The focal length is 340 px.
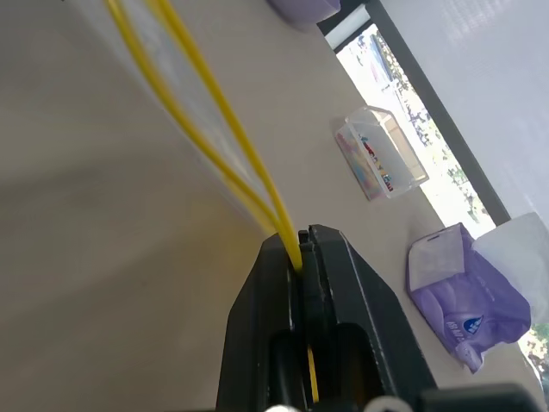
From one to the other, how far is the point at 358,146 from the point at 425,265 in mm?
136

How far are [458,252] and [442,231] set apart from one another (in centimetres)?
5.0

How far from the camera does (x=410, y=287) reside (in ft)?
1.036

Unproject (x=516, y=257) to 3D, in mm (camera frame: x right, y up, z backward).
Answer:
(219, -46, -307)

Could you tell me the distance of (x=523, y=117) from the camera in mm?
589

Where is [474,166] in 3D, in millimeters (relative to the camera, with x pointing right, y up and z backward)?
(373, 73, -634)

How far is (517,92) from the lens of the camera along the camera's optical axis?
0.588 metres

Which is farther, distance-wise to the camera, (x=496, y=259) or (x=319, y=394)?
(x=496, y=259)

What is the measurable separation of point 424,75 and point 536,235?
456mm

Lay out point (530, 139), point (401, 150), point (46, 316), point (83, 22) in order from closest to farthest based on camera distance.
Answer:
point (46, 316), point (83, 22), point (401, 150), point (530, 139)

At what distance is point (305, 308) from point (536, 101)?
2.298 ft

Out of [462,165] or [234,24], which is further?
[462,165]

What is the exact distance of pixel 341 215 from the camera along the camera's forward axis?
11.65 inches

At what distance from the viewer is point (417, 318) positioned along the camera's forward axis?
1.019 feet

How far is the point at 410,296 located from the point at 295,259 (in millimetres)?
278

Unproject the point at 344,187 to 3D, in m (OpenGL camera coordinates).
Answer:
(0.067, 0.017, -0.326)

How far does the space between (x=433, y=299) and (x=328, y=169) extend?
5.86 inches

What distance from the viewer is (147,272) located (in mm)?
137

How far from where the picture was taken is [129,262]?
133 millimetres

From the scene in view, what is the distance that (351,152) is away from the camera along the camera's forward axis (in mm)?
359

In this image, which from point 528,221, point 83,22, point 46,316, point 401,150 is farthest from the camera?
point 401,150

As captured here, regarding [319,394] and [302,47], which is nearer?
[319,394]

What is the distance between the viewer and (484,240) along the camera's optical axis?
1.021ft
